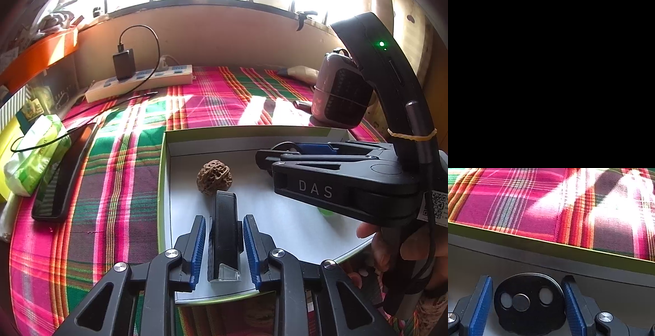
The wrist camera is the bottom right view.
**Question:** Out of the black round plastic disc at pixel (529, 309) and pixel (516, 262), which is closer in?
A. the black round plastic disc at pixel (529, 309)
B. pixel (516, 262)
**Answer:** A

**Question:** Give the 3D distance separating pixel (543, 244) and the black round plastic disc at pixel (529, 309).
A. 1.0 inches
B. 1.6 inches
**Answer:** B

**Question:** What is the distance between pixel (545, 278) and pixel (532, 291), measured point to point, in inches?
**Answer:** 0.4 inches

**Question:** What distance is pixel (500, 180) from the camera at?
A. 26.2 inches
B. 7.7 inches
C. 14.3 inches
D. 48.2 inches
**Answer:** B

